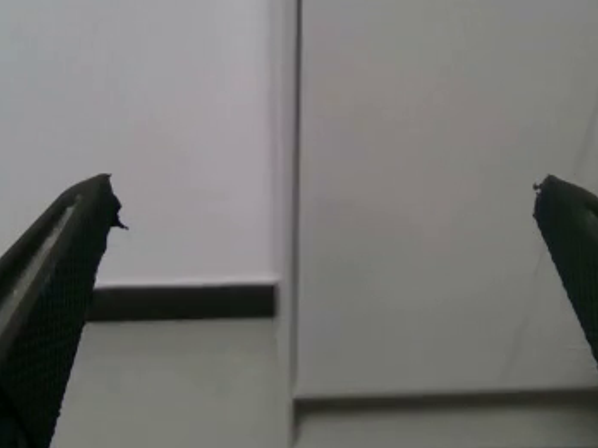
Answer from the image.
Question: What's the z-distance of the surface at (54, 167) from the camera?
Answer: approximately 61.5 centimeters

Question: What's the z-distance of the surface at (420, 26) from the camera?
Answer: approximately 34.1 centimeters

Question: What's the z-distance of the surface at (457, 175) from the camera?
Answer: approximately 40.9 centimeters

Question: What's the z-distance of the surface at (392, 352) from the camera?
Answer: approximately 51.6 centimeters

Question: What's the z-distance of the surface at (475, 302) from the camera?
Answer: approximately 49.0 centimeters

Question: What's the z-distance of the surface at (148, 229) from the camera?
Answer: approximately 67.0 centimeters

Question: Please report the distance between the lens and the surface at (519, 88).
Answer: approximately 37.2 centimeters

